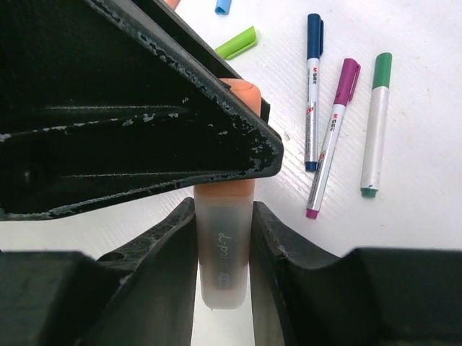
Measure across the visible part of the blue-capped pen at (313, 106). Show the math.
Physical size ≈ 14.0 cm
Edges: (312, 171), (315, 14)
Apparent size = sqrt((315 - 312)^2 + (171 - 14)^2) = 157 px
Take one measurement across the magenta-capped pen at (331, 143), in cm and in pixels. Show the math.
Physical size ≈ 13.9 cm
Edges: (312, 218), (353, 59)
Apparent size = sqrt((353 - 312)^2 + (218 - 59)^2) = 164 px
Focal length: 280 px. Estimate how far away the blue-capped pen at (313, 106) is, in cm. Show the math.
Depth = focal length * physical size / apparent size = 280 * 14.0 / 157 = 25.0 cm
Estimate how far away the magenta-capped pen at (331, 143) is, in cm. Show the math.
Depth = focal length * physical size / apparent size = 280 * 13.9 / 164 = 23.7 cm
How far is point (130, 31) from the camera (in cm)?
6.2
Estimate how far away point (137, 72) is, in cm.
6.8
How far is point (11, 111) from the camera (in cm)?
6.9
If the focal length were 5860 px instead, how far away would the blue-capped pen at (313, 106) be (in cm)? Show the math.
Depth = focal length * physical size / apparent size = 5860 * 14.0 / 157 = 522.5 cm
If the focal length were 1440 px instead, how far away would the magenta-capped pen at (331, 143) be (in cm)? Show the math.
Depth = focal length * physical size / apparent size = 1440 * 13.9 / 164 = 122.0 cm
